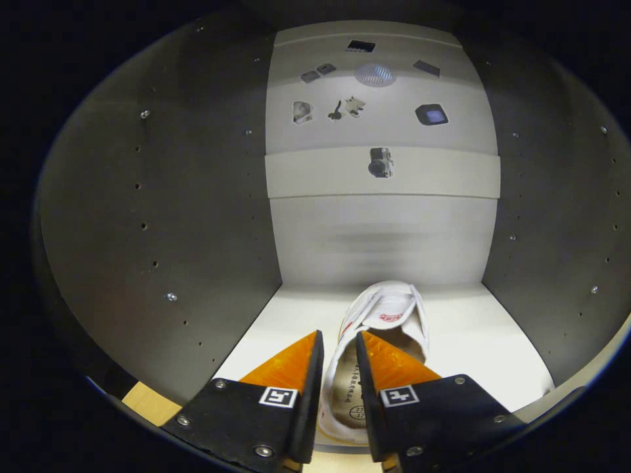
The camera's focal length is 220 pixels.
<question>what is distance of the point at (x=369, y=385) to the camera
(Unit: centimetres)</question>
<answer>The point at (x=369, y=385) appears at a camera distance of 7.3 cm.</answer>
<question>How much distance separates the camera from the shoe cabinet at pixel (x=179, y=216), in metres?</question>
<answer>The distance between the lens and the shoe cabinet at pixel (x=179, y=216) is 0.159 m.</answer>
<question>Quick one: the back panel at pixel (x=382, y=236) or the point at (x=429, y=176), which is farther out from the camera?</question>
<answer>Comparing how far the point at (x=429, y=176) and the back panel at pixel (x=382, y=236) are from the camera, the farther is the back panel at pixel (x=382, y=236).</answer>
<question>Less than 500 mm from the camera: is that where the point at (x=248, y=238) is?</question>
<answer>Yes</answer>
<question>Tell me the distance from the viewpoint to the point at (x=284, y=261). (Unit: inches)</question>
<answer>Relative to the camera, the point at (x=284, y=261) sits at a depth of 13.7 in.</answer>
